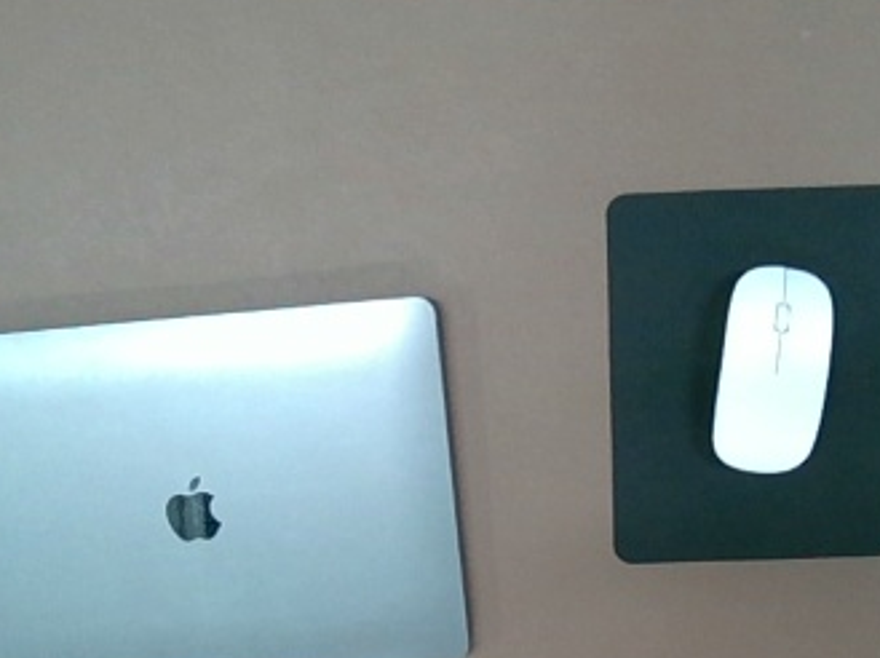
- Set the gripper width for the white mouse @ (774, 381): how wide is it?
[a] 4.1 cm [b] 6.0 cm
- [b]
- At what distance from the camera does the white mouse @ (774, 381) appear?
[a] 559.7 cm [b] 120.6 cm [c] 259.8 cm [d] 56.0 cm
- [d]
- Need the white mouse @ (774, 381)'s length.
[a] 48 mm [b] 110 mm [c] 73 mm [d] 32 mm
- [b]
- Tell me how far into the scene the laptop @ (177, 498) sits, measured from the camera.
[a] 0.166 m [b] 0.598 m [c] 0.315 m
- [b]
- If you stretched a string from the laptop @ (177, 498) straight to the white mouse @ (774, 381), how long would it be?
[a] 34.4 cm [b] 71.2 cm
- [a]
